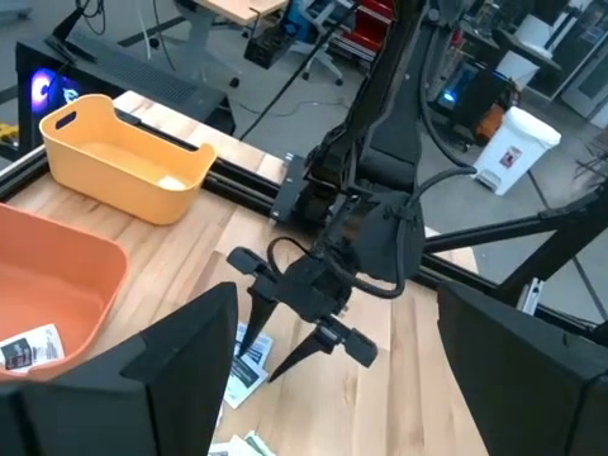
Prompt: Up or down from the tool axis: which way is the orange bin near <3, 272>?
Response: Move down.

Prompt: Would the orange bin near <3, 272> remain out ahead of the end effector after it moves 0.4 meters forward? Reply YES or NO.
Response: NO.

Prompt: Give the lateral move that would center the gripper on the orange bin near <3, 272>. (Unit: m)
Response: Best guess: 0.323 meters to the left.

